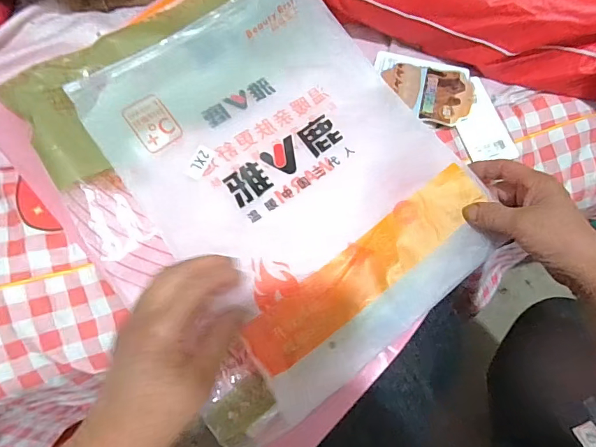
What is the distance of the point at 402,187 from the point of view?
38.9 centimetres

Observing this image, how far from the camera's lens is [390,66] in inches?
17.40

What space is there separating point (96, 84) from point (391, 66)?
0.287 meters

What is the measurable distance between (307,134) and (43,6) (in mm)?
332

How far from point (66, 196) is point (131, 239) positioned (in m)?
0.064

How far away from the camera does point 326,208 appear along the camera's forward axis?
0.391m

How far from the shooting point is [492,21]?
37.5cm

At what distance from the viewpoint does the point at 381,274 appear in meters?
0.370

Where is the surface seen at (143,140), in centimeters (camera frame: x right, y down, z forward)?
(-13.5, -7.5, 39.7)

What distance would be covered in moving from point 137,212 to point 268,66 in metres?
0.185

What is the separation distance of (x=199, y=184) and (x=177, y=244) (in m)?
0.057

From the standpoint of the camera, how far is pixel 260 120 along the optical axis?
410mm

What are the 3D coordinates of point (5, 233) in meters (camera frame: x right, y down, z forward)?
(-0.243, 0.006, 0.395)

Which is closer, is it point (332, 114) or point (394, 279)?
point (394, 279)

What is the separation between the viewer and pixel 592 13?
1.146 ft

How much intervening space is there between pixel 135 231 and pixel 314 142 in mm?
174

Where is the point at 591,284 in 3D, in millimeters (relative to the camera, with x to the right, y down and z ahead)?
(211, 44, 293)

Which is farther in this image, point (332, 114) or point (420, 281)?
point (332, 114)

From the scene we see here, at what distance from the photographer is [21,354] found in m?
0.387

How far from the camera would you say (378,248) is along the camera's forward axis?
37.7cm
